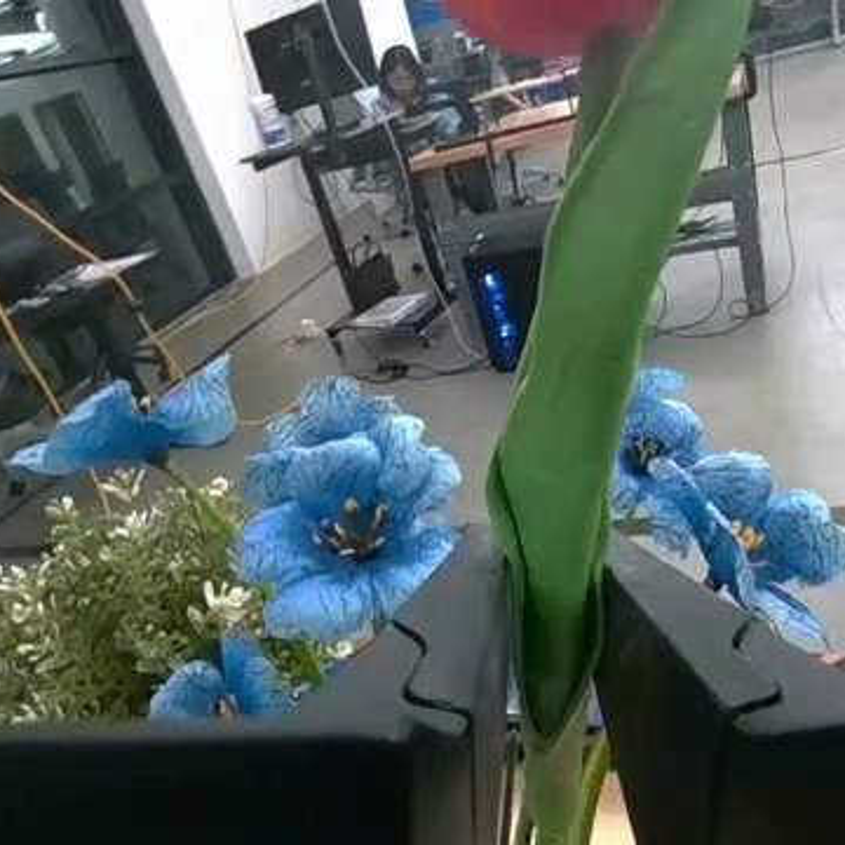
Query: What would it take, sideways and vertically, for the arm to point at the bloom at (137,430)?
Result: Translate 2.6 in to the left and 0.5 in up.
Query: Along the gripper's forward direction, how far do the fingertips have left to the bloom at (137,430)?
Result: 0.7 in forward.
